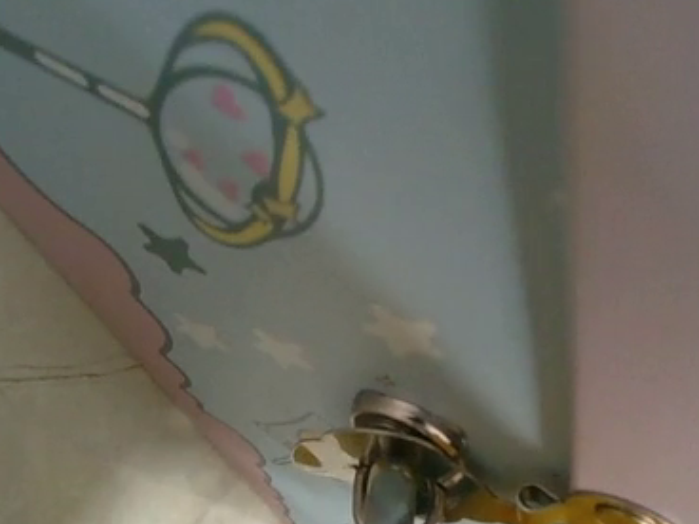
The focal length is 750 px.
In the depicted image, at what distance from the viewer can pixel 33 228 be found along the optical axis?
0.078 metres

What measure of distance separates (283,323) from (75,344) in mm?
31

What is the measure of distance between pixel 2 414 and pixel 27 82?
0.041m

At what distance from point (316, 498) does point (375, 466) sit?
0.141ft

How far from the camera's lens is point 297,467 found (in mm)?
106

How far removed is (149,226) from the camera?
2.69 inches

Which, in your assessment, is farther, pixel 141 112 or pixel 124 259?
pixel 124 259

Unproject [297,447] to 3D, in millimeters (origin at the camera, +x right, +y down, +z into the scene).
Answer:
(-7, 25, 97)

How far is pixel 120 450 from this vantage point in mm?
99

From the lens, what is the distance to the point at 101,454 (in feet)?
0.316

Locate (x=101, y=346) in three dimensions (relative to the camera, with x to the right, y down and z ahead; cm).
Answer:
(-3.1, 1.1, 9.3)

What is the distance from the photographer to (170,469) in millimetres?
110

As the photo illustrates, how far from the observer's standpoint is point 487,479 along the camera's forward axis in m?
0.081

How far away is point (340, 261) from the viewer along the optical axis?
6.1 centimetres

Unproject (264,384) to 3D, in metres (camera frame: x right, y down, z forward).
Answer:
(-0.010, 0.014, 0.087)

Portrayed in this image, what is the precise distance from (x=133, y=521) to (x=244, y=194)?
2.60 inches

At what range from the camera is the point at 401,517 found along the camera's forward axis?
0.238 ft

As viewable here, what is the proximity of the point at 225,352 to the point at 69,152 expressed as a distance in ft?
0.098
